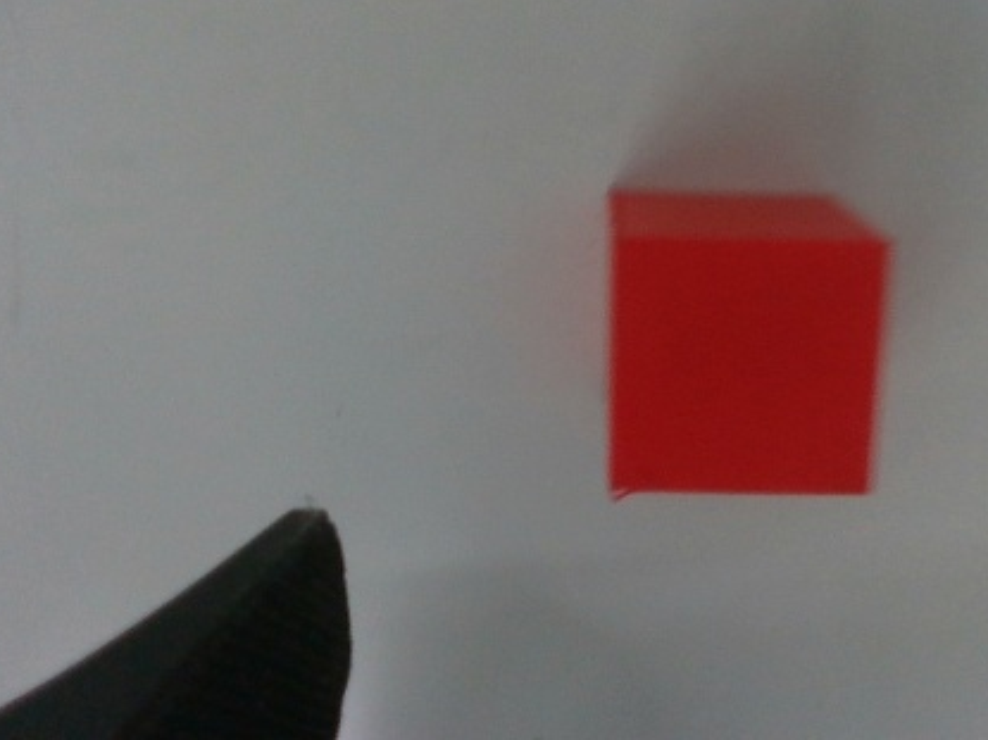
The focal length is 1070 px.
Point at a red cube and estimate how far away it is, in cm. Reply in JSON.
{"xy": [743, 343], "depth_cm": 18.4}
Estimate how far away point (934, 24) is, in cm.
23.0
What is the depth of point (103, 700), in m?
0.078
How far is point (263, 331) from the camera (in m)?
0.240
